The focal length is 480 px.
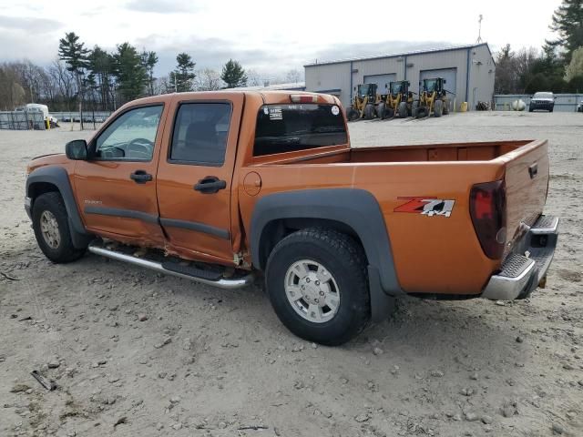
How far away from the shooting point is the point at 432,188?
276 cm

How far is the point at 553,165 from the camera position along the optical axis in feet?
37.5

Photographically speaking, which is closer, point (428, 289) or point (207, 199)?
point (428, 289)

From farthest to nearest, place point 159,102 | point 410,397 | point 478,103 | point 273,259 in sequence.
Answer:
point 478,103 → point 159,102 → point 273,259 → point 410,397

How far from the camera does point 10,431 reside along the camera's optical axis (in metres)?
2.70

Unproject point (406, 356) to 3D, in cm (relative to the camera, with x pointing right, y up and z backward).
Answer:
(79, -95, -334)

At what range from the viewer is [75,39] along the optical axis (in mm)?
73438

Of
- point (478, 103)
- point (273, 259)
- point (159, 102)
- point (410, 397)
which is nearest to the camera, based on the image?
point (410, 397)

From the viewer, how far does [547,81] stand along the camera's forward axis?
49.7 metres

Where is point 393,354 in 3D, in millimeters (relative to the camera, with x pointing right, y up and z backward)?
(705, -945, -3363)

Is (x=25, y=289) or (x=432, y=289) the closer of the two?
(x=432, y=289)

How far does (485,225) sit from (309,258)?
115cm

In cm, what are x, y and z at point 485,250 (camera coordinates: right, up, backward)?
(110, -18, -274)

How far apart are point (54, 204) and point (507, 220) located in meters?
4.47

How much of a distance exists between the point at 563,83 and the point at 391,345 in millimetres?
53351

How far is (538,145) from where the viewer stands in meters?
3.70

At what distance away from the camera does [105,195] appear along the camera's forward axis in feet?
15.1

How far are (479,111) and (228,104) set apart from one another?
3782 centimetres

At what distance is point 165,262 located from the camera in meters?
4.34

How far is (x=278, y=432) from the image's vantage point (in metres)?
2.63

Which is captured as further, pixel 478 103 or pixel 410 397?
pixel 478 103

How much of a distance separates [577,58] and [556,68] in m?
5.43

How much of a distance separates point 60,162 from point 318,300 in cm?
332
